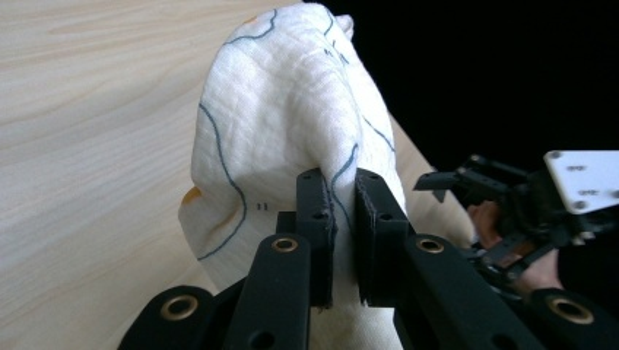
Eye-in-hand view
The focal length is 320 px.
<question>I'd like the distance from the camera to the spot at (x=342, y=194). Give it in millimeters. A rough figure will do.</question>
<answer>Roughly 96 mm</answer>
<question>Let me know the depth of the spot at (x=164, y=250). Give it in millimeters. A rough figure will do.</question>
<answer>Roughly 214 mm</answer>
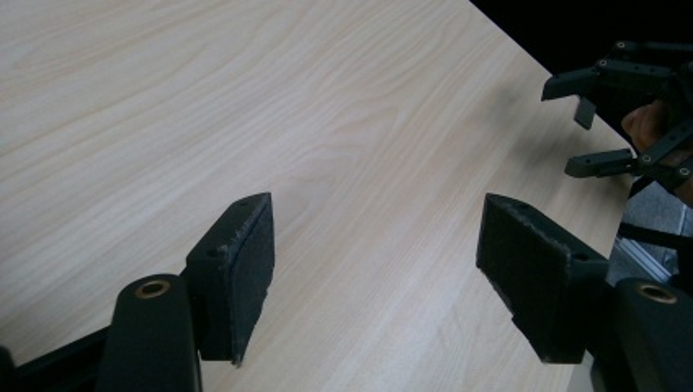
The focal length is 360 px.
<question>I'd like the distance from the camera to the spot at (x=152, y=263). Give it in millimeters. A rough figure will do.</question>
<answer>Roughly 202 mm</answer>
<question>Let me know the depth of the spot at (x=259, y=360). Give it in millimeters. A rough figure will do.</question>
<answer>Roughly 201 mm</answer>
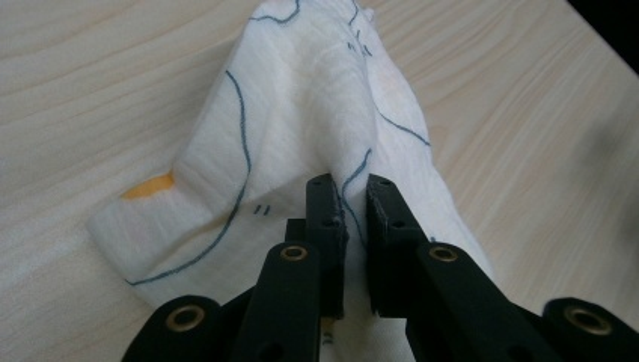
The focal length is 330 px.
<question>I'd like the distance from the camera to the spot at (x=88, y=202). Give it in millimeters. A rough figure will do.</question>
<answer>Roughly 113 mm</answer>
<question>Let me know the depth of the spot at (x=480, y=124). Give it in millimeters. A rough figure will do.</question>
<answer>Roughly 192 mm</answer>
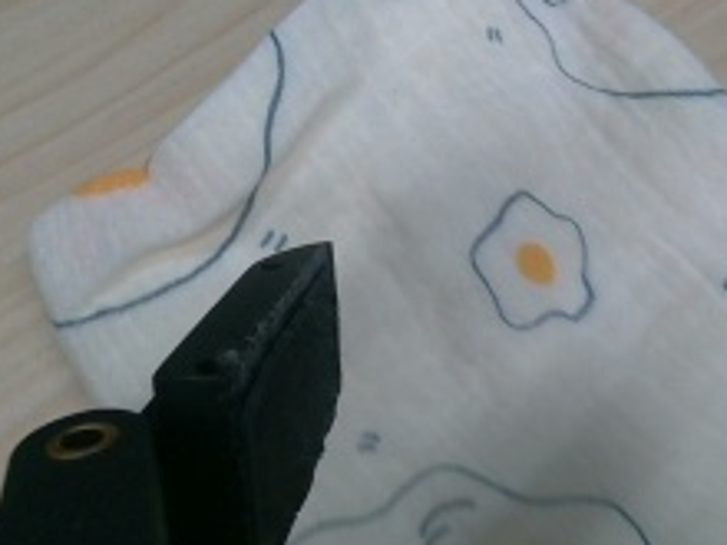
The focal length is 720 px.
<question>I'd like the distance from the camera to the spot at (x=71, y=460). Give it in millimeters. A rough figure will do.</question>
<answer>Roughly 69 mm</answer>
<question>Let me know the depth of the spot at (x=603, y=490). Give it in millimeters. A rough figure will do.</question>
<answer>Roughly 136 mm</answer>
